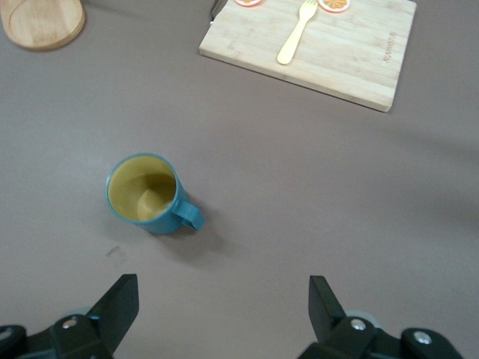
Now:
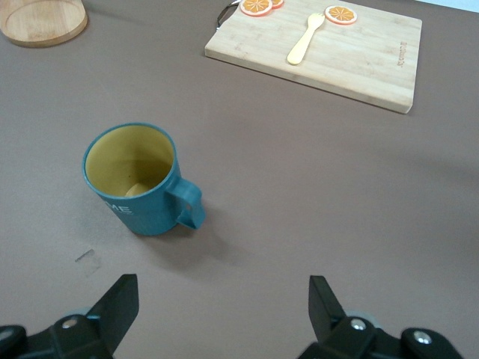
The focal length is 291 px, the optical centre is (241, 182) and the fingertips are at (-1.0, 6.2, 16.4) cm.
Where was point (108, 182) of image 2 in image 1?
[125, 199]
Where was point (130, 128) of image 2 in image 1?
[139, 158]
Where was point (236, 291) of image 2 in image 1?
[233, 278]
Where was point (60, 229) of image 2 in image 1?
[90, 229]
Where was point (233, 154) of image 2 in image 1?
[228, 158]
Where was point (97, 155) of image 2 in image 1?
[115, 183]
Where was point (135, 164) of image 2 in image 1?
[145, 178]
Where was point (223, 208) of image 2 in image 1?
[220, 209]
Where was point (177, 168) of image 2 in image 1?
[179, 191]
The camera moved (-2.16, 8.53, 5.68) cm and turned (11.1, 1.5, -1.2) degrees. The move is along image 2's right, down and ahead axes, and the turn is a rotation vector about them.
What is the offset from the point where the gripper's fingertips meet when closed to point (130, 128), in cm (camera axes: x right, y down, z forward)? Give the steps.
Match in image 1: (139, 158)
Lens distortion: small
Without the rotation = (139, 158) rotated by (-11.1, -1.5, 1.2) degrees = (130, 212)
Shift in y = 212 − 128 = 84 px
Pixels from centre = 212 − 182 = 30 px
Depth = (focal length × move down − pixels from centre × move ahead) / shift = (291 × 8.53 − 30 × 5.68) / 84 = (2482.23 − 170.4) / 84 = 2311.83 / 84 = 27.5 cm
Right of the camera = (x − centre x) × depth / focal length = (130 − 241) × 27.5 / 291 = -10.5 cm
Down from the camera = (y − centre y) × depth / focal length = (128 − 182) × 27.5 / 291 = -5.1 cm
From the fingertips = (right, down, depth) − fingertips = (-10.5, -5.1, 27.5) − (-1.0, 6.2, 16.4) = (-9.5, -11.3, 11.1) cm
If I closed now, would that point be between the fingertips? no
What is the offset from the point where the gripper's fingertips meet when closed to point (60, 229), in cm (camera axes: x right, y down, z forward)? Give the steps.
Match in image 1: (90, 229)
Lens distortion: small
Without the rotation = (90, 229) rotated by (-11.1, -1.5, 1.2) degrees = (70, 287)
Shift in y = 287 − 229 = 58 px
Pixels from centre = 287 − 182 = 105 px
Depth = (focal length × move down − pixels from centre × move ahead) / shift = (291 × 8.53 − 105 × 5.68) / 58 = (2482.23 − 596.4) / 58 = 1885.83 / 58 = 32.5 cm
Right of the camera ≈ -20.5 cm
Down from the camera ≈ 5.3 cm
From the fingertips = (right, down, depth) − fingertips = (-20.5, 5.3, 32.5) − (-1.0, 6.2, 16.4) = (-19.5, -0.9, 16.1) cm
If I closed now, would that point be between the fingertips? no
